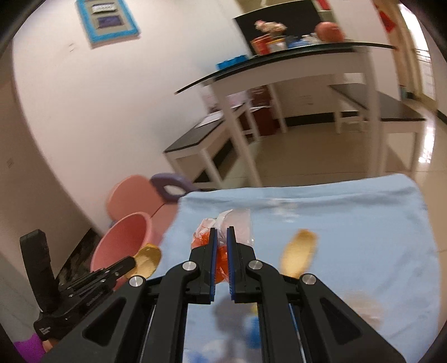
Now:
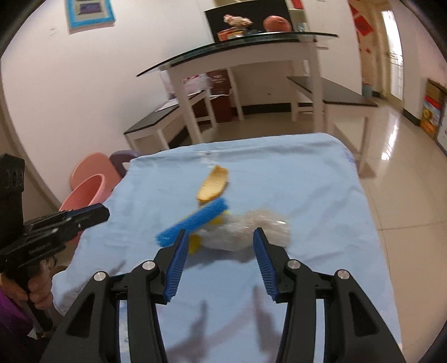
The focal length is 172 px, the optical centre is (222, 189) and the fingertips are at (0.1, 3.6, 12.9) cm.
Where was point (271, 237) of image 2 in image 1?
[371, 322]
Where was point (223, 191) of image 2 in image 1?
[310, 260]
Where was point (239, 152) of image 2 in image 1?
[321, 203]
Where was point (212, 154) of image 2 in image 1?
[289, 204]
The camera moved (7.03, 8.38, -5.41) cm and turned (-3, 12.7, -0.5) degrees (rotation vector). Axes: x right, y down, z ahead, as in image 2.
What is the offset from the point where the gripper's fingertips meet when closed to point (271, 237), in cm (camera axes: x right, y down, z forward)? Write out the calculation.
In image 1: (371, 322)
Lens distortion: too large to triangulate
Estimated depth ≈ 17.0 cm
Right of the camera ≈ 5.2 cm
Down from the camera ≈ 5.0 cm
Offset = (right, down, depth) − fingertips = (5.2, 5.0, 17.0) − (0.1, 3.6, 12.9) = (5.1, 1.4, 4.1) cm
If I closed now, would that point be between the fingertips? no
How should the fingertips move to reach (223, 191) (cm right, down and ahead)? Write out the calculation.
In image 1: (310, 260)
Lens distortion: too large to triangulate
Estimated depth ≈ 27.9 cm
Right of the camera = (x − centre x) × depth ÷ focal length = (223 − 222) × 27.9 ÷ 172 = 0.2 cm
Down from the camera = (y − centre y) × depth ÷ focal length = (191 − 189) × 27.9 ÷ 172 = 0.3 cm
Offset = (right, down, depth) − fingertips = (0.2, 0.3, 27.9) − (0.1, 3.6, 12.9) = (0.1, -3.3, 15.0) cm
If I closed now, would that point be between the fingertips? no
